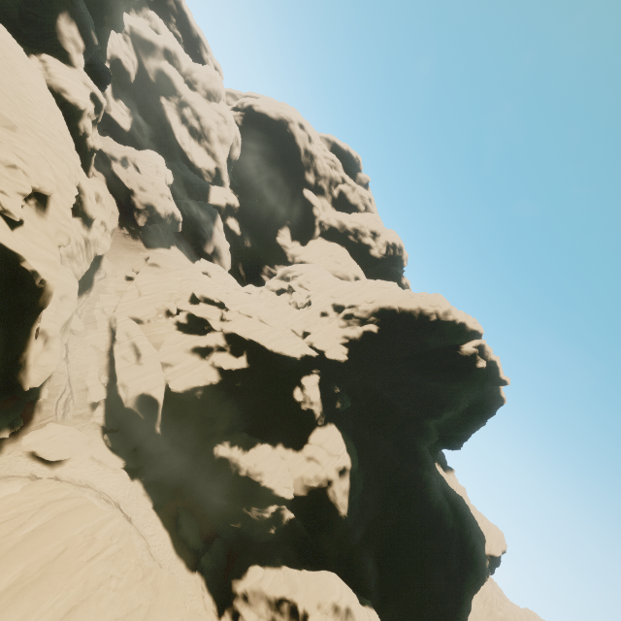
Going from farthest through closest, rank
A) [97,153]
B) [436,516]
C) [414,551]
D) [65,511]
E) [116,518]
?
[97,153], [436,516], [414,551], [116,518], [65,511]

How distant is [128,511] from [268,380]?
17515 millimetres

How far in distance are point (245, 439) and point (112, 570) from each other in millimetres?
19562

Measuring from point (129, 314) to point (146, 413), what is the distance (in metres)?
12.8

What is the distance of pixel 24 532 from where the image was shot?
15.9 meters

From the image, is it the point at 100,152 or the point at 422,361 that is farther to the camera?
the point at 100,152

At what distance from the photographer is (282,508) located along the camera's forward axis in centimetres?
3234

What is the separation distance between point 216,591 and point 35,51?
57.3m

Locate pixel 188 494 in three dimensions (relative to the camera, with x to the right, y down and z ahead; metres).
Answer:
(-13.41, 20.25, 34.19)

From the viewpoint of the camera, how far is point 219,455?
32312mm

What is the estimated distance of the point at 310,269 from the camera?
214 feet

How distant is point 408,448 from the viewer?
1945 inches

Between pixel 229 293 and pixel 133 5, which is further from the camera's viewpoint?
pixel 133 5

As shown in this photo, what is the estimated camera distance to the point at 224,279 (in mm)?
61406

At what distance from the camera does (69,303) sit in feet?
92.1

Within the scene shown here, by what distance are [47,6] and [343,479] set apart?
2406 inches

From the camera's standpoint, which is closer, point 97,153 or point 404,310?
point 404,310

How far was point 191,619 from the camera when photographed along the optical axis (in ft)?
52.5

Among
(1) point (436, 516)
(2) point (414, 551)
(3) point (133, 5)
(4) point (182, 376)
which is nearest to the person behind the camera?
(4) point (182, 376)

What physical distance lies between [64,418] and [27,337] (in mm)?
10136

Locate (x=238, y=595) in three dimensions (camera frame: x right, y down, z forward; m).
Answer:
(-6.77, 26.67, 29.08)

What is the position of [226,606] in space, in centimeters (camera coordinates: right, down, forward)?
(-789, 2786, 2919)

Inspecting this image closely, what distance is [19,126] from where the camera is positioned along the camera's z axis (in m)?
20.5
